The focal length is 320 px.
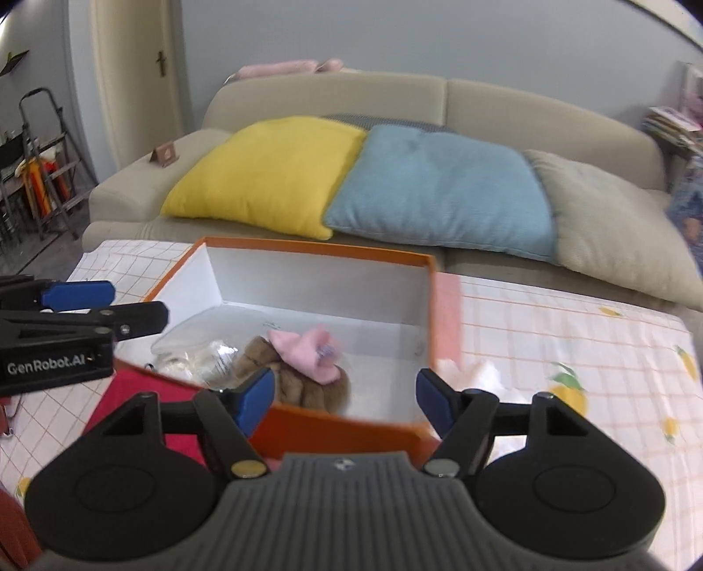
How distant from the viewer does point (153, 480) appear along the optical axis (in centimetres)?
4.8

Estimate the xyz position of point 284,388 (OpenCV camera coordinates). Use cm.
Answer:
(-5.8, 8.7, 29.7)

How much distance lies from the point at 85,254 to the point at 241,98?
0.901 meters

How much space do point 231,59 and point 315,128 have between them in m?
0.921

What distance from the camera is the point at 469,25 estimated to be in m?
0.868

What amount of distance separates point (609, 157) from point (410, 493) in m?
1.368

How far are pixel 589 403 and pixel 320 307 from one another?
38.1 cm

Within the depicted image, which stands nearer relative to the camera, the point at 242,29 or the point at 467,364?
the point at 467,364

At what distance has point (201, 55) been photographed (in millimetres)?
1161

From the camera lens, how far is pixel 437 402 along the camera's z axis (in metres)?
0.105

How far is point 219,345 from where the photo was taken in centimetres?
33.5

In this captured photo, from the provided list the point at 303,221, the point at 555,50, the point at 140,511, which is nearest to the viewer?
the point at 140,511

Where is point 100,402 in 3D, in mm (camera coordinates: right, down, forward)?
(-206, 89, 208)

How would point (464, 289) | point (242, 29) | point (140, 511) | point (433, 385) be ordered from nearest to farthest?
1. point (140, 511)
2. point (433, 385)
3. point (464, 289)
4. point (242, 29)

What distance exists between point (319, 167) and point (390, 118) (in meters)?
0.590

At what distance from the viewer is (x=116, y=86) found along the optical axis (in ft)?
5.240

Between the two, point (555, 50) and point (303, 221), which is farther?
point (555, 50)

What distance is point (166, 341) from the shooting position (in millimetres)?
335

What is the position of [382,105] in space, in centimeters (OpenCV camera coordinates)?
(12.7, -67.7, 102.4)

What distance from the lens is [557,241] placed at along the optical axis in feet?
1.595

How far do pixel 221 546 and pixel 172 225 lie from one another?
793mm

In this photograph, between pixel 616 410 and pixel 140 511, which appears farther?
pixel 616 410

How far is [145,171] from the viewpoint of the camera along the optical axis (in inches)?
32.41
